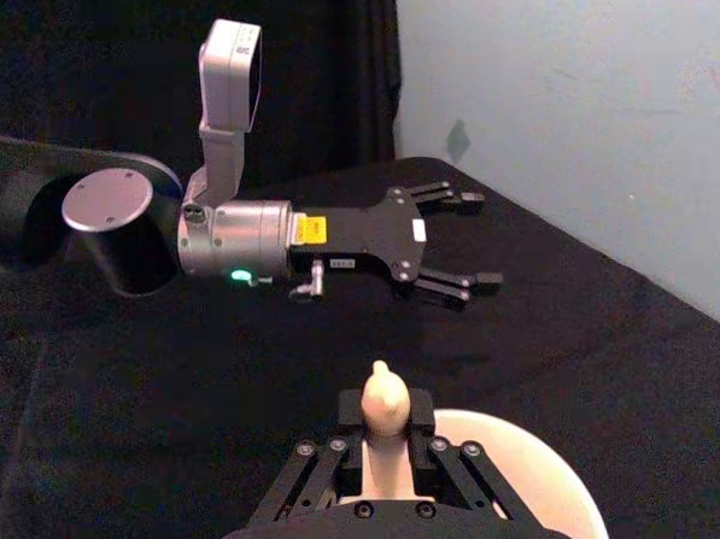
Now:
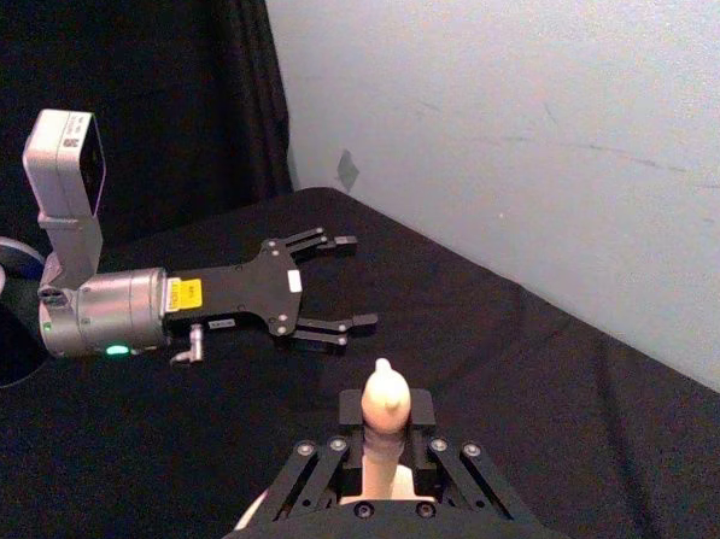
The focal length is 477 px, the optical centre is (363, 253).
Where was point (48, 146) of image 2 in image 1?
[223, 52]
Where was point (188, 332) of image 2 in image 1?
[310, 267]
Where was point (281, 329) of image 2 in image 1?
[404, 275]
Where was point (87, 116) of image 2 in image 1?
[257, 28]
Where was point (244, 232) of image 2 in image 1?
[348, 192]
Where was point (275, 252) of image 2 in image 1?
[400, 200]
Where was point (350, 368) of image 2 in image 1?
[452, 332]
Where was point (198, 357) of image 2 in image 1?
[318, 291]
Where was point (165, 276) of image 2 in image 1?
[292, 211]
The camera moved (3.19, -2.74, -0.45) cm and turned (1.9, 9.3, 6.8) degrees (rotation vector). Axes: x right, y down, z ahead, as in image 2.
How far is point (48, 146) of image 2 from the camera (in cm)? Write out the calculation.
In image 1: (223, 52)
Lens distortion: small
Corrected for the turn = (223, 52) rotated by (-1.9, -9.3, -6.8) degrees = (113, 81)
Disparity in x = 113 - 48 = 65 px
Pixels from centre = 113 - 363 = -250 px
Depth = (focal length * move right - pixels from centre * move ahead) / disparity = (477 * 3.19 - (-250) * (-0.45)) / 65 = (1521.63 - 112.5) / 65 = 1409.13 / 65 = 21.7 cm
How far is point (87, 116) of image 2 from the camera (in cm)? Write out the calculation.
In image 1: (257, 28)
Lens distortion: small
Corrected for the turn = (257, 28) rotated by (-1.9, -9.3, -6.8) degrees = (148, 54)
Disparity in y = 54 - 116 = -62 px
Pixels from centre = 54 - 253 = -199 px
Depth = (focal length * move down - pixels from centre * move ahead) / disparity = (477 * (-2.74) - (-199) * (-0.45)) / (-62) = (-1306.98 - 89.55) / (-62) = -1396.53 / (-62) = 22.5 cm
